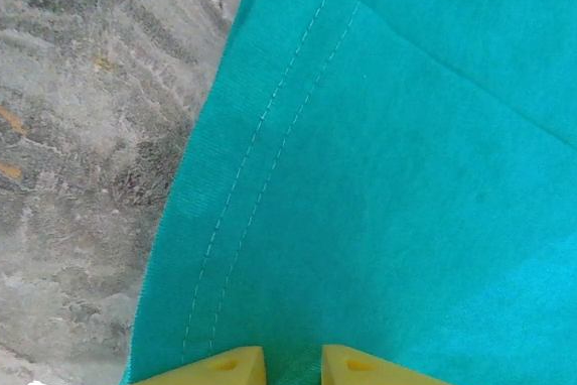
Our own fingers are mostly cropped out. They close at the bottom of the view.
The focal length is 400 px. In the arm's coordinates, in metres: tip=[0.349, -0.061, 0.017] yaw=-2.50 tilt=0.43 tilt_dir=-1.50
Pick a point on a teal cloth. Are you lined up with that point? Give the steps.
Teal cloth: at (386, 195)
Going straight down, the gripper lands at: (290, 366)
Offset right in the image ≈ 0.024 m
Offset up in the image ≈ 0.040 m
Image right, in the arm's axes = (cos(yaw), sin(yaw)) = (cos(-2.50), sin(-2.50)) = (-0.801, -0.598)
Image up, in the arm's axes = (-sin(yaw), cos(yaw)) = (0.598, -0.801)
Move = offset right * image right + offset up * image up = 0.024 * (-0.801, -0.598) + 0.040 * (0.598, -0.801) = (0.005, -0.046) m
New position = tip + move = (0.349, -0.061) + (0.005, -0.046) = (0.354, -0.107) m
Length of the move = sqrt(0.005^2 + (-0.046)^2) = 0.046 m
Lined up (within 0.02 m)? 0.046 >= 0.02, so no
